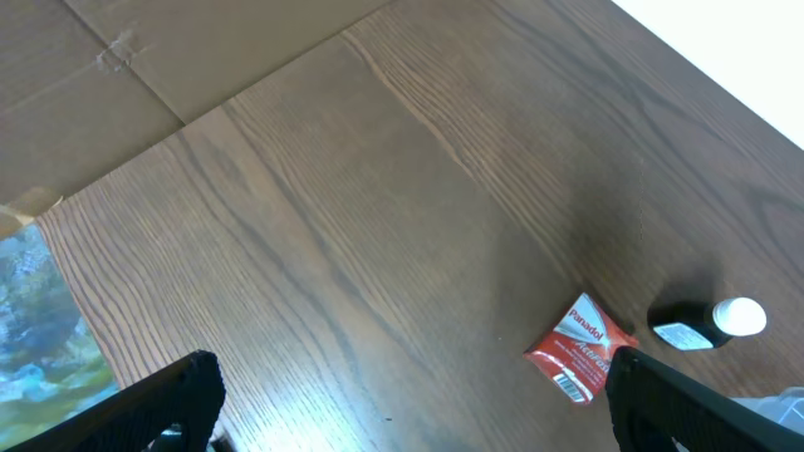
If a pointer landed on the white cap @ 738,313 when it was meant for the red packet @ 573,353, which direction would correct it, left or right? -> Left
To swap the places of the red packet @ 573,353 and the white cap @ 738,313, which way in the image must the white cap @ 738,313 move, right or left? -> Left
